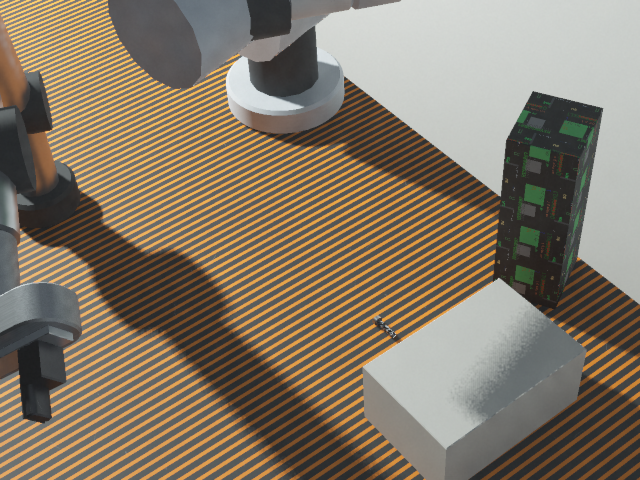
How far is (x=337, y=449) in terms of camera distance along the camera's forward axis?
3.190 ft

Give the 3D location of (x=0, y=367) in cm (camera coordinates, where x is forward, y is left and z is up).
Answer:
(69.6, 20.6, -8.2)

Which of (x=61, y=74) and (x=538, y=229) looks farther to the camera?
(x=61, y=74)

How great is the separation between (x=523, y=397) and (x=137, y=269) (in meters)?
0.441

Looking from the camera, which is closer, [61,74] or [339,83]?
[339,83]

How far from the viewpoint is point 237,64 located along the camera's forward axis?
4.345 ft

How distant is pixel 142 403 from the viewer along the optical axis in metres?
1.019

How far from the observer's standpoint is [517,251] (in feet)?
3.411

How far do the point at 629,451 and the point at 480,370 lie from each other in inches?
6.15

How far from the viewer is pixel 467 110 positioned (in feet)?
5.764

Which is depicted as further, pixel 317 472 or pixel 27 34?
pixel 27 34

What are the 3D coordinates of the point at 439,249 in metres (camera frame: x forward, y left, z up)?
(1.138, -0.126, -0.010)

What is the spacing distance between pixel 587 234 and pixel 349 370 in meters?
0.732

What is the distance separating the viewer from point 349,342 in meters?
1.057

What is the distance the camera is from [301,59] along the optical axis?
4.090ft

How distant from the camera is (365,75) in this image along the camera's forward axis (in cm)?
197.8

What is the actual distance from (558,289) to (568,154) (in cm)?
17.0
